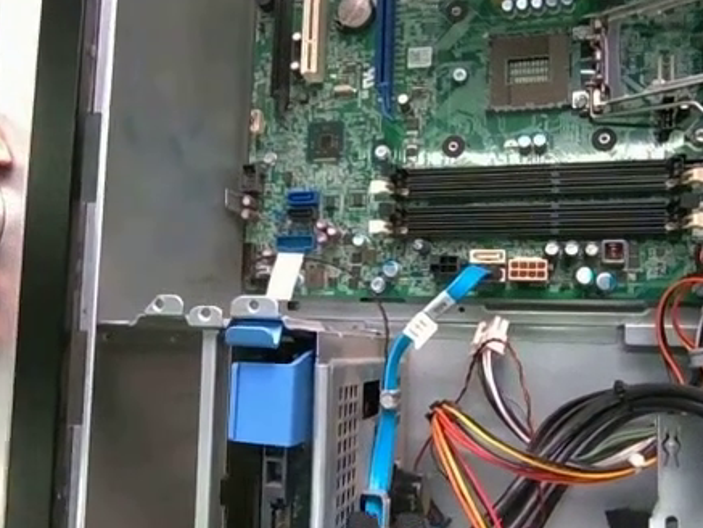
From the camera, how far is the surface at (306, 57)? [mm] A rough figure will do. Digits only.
355
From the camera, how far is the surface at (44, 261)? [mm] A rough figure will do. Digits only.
216
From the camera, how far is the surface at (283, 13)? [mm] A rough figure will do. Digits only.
372
